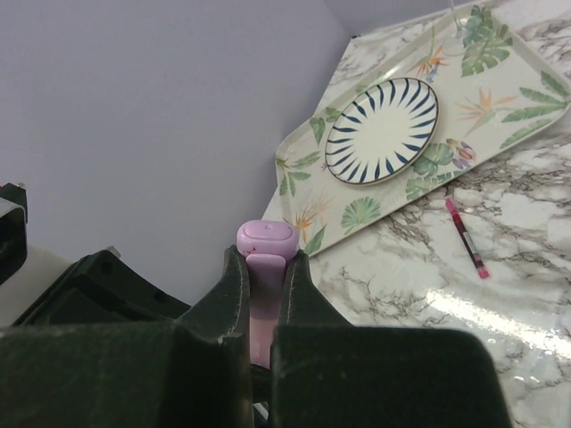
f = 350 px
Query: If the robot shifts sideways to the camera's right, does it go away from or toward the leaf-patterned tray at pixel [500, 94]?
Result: toward
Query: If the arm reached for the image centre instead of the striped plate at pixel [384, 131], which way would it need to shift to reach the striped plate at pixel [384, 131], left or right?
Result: right
